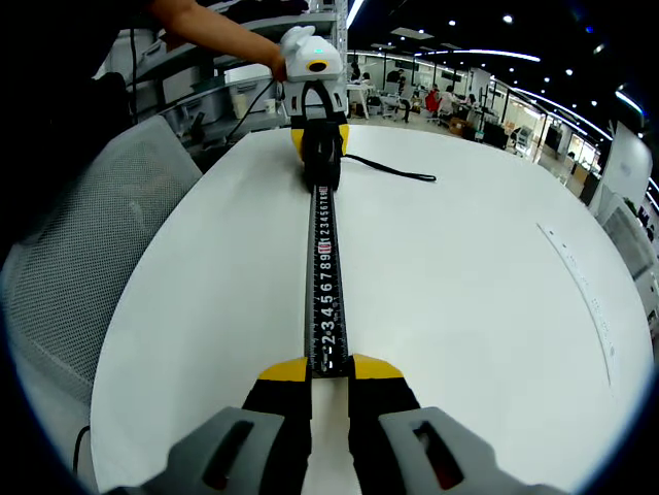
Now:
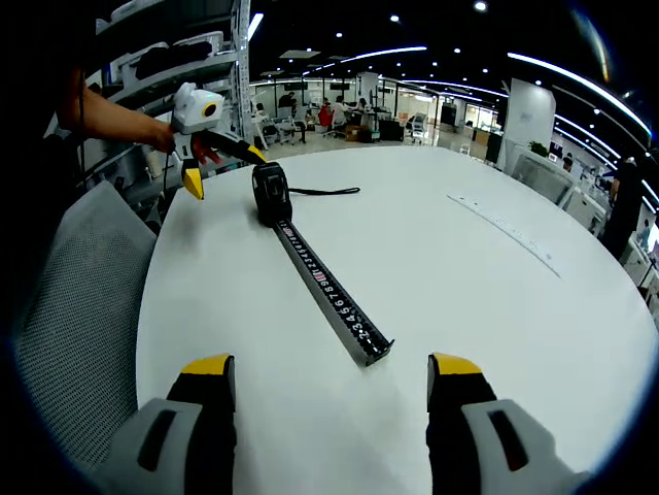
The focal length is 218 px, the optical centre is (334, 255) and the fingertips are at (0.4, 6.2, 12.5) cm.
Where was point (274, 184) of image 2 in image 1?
[320, 139]
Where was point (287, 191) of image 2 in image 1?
[343, 154]
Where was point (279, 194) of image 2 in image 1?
[325, 153]
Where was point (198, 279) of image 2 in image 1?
[208, 231]
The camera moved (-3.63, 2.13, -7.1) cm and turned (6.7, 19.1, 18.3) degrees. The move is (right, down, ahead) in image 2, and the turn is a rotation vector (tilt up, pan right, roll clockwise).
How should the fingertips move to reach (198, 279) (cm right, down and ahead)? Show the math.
In image 1: (208, 231)
Lens distortion: noticeable, but triangulation still works here
Corrected for the turn = (208, 231) rotated by (-6.7, -19.1, -18.3) degrees = (85, 321)
Shift in x = 85 - 198 = -113 px
Pixels from centre = 85 - 334 = -249 px
Depth = (focal length * move right - pixels from centre * move ahead) / shift = (218 * (-3.63) - (-249) * (-7.1)) / (-113) = (-791.34 - 1767.9) / (-113) = -2559.24 / (-113) = 22.6 cm
Right of the camera ≈ -16.4 cm
Down from the camera ≈ 2.9 cm
Offset = (right, down, depth) - fingertips = (-16.4, 2.9, 22.6) - (0.4, 6.2, 12.5) = (-16.8, -3.3, 10.1) cm
Would closing now pinch that exact spot? no
